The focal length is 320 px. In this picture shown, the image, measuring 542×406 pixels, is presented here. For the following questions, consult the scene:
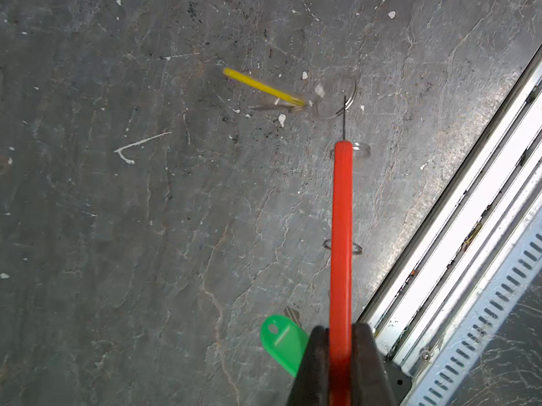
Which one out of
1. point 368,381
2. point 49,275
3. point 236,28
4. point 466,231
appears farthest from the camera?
point 49,275

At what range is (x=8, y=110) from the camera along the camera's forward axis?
16.96 inches

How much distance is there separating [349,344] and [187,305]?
1.200 feet

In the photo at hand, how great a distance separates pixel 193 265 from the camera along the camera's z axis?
1.338 ft

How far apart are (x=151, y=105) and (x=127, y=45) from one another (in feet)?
0.218

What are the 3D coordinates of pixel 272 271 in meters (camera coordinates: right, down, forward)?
(0.007, 0.072, 0.385)

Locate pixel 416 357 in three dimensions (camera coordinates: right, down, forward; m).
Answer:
(0.171, 0.166, 0.357)

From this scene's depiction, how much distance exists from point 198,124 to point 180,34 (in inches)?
3.70

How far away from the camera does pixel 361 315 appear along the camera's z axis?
0.374 meters

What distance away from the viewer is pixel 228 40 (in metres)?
0.350

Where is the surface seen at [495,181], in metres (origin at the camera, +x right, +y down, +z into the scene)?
(0.247, -0.021, 0.302)

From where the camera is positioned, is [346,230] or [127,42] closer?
[346,230]

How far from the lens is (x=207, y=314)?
16.32 inches

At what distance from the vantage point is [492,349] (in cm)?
33.2

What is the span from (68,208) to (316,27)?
349 millimetres

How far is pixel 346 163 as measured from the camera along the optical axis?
8.7cm

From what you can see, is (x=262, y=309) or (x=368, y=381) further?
(x=262, y=309)

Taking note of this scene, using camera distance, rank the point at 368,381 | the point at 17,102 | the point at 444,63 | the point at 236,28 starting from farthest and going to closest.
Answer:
the point at 17,102
the point at 236,28
the point at 444,63
the point at 368,381

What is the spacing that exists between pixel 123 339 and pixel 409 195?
0.377 m

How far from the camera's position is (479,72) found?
0.939 feet

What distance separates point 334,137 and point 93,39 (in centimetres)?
28.9

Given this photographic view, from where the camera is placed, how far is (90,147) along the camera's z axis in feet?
1.357

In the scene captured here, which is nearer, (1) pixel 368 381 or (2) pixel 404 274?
(1) pixel 368 381
